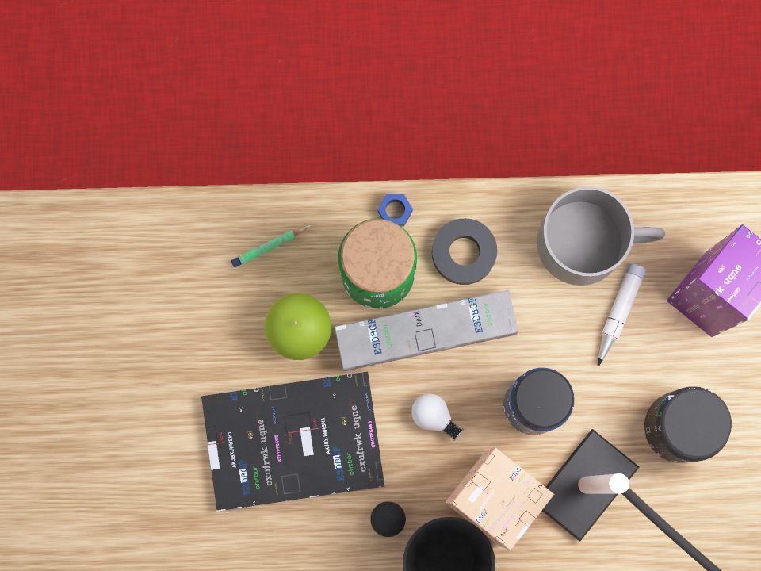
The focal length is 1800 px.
**From the camera's point of view, which is nearer: the bulb at (434, 415) or the point at (271, 161)? Answer in a sentence.**
I'd say the bulb at (434, 415).

**From the camera's point of view, which is nearer: the box at (426, 331) or the point at (76, 64)? Answer in a sentence.**
I'd say the box at (426, 331).

**From the camera's point of view, which is nearer: the point at (696, 393) or the point at (468, 174)? Answer in a sentence.**
I'd say the point at (696, 393).

**From the camera's point of view, which is nearer: the point at (277, 109) or the point at (518, 477)? Answer in a sentence.**
I'd say the point at (518, 477).

**How far is the point at (631, 169) from me, looking through this camera? In feet, please. A rough figure will do. Answer in a sentence.**
It's 9 feet away.

